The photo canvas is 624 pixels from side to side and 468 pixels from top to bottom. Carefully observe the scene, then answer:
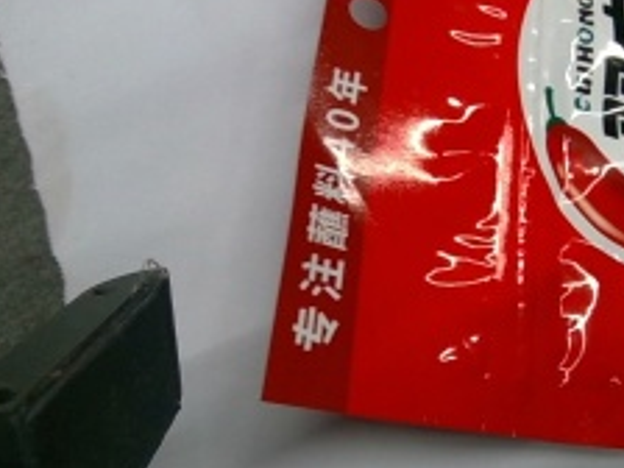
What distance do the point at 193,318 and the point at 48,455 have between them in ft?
0.199

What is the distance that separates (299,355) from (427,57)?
6.7cm

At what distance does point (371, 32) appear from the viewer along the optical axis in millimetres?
123

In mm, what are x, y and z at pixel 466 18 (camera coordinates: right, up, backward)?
(34, 47, -130)

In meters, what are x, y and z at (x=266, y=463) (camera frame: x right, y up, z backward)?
(-0.008, -0.042, -0.111)

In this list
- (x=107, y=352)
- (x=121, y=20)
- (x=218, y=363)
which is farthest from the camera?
(x=121, y=20)

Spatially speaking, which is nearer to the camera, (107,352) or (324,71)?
(107,352)

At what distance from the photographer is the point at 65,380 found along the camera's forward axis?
68mm

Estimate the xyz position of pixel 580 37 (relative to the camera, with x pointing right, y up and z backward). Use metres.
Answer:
(0.061, 0.044, -0.132)

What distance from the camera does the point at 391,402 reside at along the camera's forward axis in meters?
0.099

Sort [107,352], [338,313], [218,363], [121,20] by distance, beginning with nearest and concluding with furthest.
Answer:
[107,352] → [338,313] → [218,363] → [121,20]

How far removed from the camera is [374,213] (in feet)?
0.357

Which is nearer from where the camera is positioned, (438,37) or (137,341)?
(137,341)

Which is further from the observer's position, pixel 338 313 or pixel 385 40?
pixel 385 40

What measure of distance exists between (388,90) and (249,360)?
2.35 inches

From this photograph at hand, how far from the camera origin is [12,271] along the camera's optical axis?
0.818 metres

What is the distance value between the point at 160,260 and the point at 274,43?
0.199 feet

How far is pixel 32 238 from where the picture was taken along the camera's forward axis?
836 mm

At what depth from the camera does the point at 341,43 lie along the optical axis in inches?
4.73

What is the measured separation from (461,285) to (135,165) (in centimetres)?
7.8

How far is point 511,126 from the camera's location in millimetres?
122

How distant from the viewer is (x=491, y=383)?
104mm

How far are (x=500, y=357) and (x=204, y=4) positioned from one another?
0.373 ft
